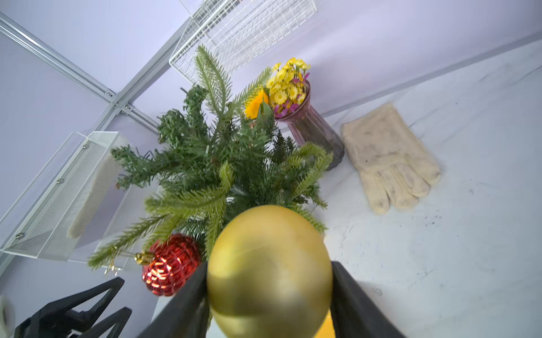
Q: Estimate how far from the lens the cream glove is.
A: roughly 41.7 centimeters
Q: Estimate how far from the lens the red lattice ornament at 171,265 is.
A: roughly 17.4 centimeters
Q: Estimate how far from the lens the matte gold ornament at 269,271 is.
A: roughly 7.4 centimeters
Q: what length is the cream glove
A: roughly 24.4 centimeters
